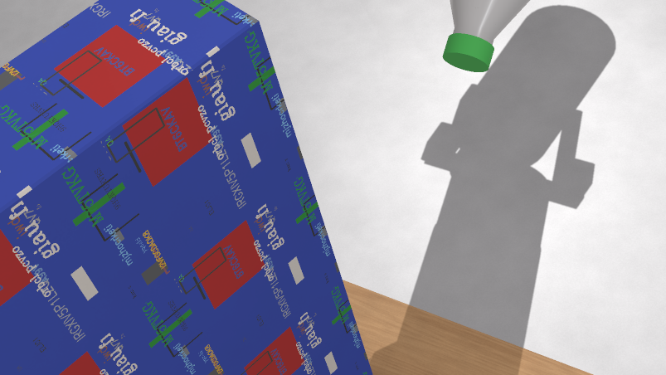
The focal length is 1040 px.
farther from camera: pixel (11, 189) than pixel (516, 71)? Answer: No
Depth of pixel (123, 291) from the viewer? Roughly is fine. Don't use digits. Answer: Thirty-five centimetres
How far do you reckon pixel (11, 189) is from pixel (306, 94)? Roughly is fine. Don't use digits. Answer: Forty-five centimetres
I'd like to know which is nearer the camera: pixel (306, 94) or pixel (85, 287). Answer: Pixel (85, 287)
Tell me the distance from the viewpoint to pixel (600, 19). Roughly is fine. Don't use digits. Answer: Seventy-three centimetres
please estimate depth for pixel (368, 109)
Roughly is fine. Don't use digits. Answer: Seventy-two centimetres
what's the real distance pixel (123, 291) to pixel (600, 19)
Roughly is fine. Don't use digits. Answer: Forty-nine centimetres
